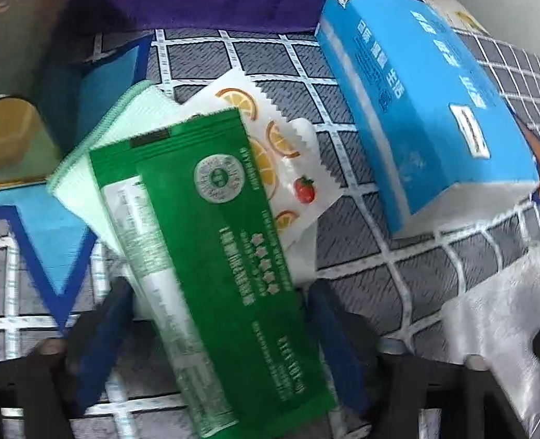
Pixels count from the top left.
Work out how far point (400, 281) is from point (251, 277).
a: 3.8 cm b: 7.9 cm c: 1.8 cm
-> b: 7.9 cm
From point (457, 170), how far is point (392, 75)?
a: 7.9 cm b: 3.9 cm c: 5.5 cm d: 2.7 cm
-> c: 5.5 cm
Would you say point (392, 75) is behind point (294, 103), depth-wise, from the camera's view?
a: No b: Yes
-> a: No
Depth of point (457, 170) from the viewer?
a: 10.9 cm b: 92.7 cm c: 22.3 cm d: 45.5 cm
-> a: 10.9 cm
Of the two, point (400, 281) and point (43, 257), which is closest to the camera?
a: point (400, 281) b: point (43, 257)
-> b: point (43, 257)
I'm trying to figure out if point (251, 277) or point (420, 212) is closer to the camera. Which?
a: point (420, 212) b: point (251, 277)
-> b: point (251, 277)
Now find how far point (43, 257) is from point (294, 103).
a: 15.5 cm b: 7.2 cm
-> a: 15.5 cm
